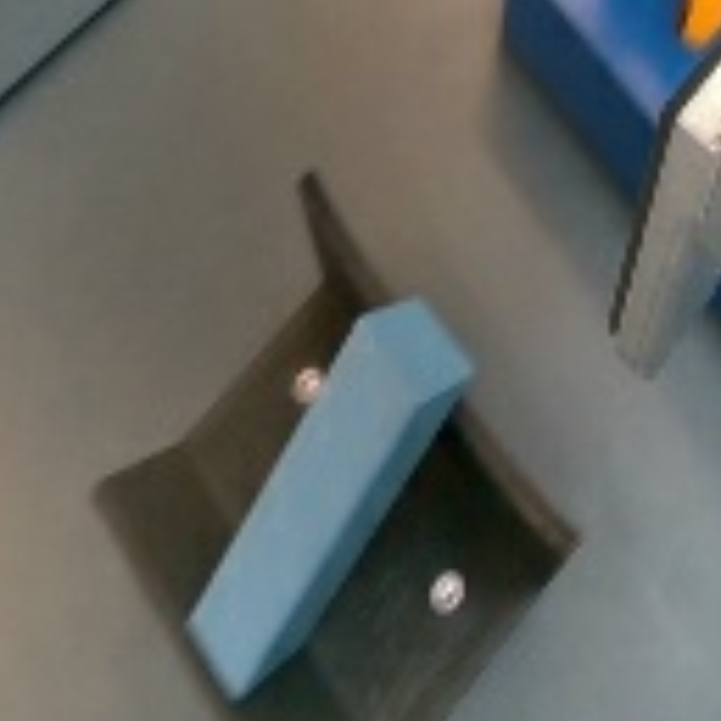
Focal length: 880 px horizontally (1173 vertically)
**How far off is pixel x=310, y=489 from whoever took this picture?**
around 0.255 m

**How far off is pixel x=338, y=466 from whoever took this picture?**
around 0.249 m

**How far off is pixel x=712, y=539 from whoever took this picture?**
around 0.314 m

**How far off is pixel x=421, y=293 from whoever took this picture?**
around 0.344 m

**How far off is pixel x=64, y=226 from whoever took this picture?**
around 0.362 m

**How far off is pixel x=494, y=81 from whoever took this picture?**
around 0.360 m

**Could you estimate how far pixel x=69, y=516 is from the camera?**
around 0.336 m

